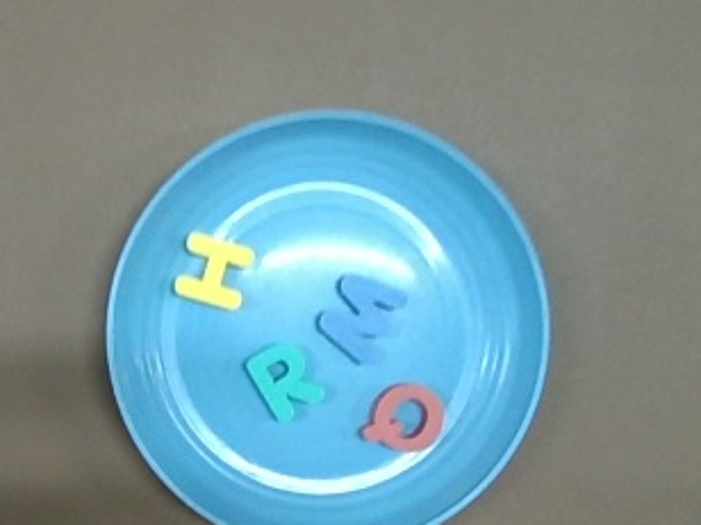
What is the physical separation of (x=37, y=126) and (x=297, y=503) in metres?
0.210

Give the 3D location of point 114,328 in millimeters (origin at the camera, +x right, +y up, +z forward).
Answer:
(-103, -29, 374)

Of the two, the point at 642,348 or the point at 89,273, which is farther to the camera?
the point at 642,348

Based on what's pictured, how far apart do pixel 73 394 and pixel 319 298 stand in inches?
4.81

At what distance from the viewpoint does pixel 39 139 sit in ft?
1.289

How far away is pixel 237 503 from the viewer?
0.391 meters

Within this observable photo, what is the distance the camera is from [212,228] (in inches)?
15.73

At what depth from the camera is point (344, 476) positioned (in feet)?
1.336

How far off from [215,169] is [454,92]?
12.1 cm

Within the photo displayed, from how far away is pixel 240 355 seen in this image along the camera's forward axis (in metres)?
0.402

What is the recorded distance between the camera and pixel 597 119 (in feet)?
1.440

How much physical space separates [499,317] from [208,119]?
0.163 m

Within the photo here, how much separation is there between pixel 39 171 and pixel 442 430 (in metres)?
0.221

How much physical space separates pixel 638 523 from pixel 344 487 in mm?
146

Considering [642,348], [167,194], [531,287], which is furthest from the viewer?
[642,348]

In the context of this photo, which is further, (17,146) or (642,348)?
(642,348)

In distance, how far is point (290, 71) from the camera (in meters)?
0.414

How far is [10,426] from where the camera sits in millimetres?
388

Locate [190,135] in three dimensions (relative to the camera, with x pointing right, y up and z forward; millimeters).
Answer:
(-75, 59, 405)

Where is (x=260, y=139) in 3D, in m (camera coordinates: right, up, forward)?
(-0.040, 0.054, 0.391)

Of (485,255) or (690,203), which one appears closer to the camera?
(485,255)

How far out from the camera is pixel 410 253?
1.367 feet

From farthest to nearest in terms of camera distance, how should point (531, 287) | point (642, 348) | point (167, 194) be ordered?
point (642, 348) > point (531, 287) > point (167, 194)
